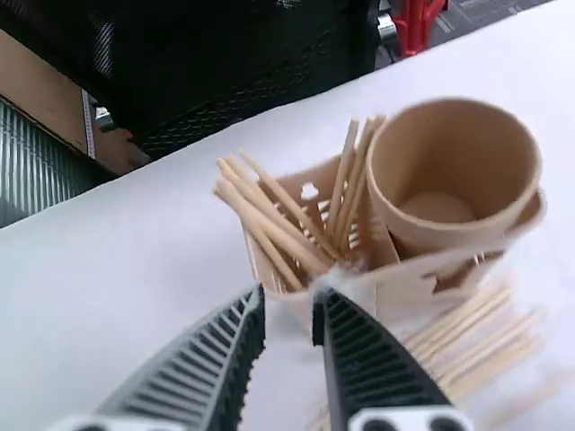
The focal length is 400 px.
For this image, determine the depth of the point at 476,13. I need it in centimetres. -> It's about 139.0 centimetres away.
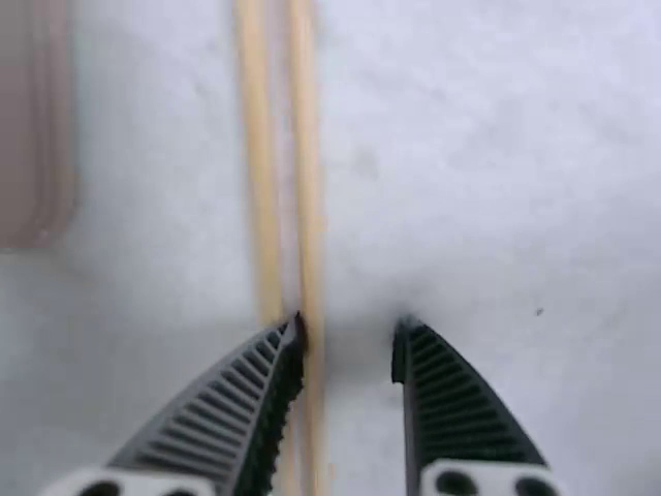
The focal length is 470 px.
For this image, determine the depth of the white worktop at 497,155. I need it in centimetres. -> It's about 10.4 centimetres away.
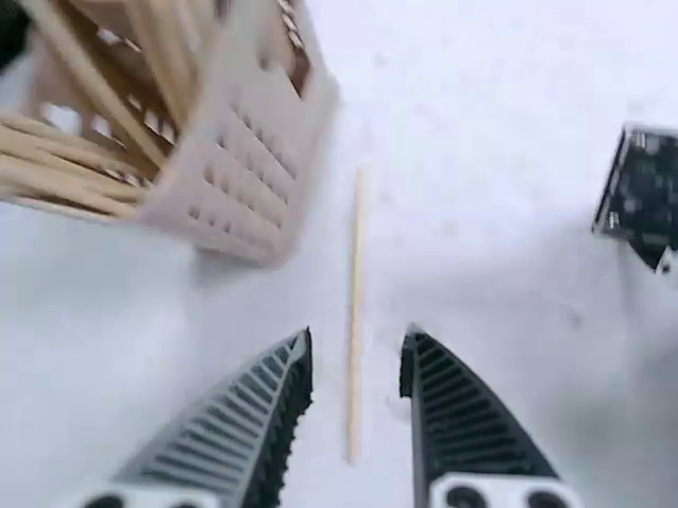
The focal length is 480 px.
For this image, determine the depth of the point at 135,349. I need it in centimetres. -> It's about 30.6 centimetres away.
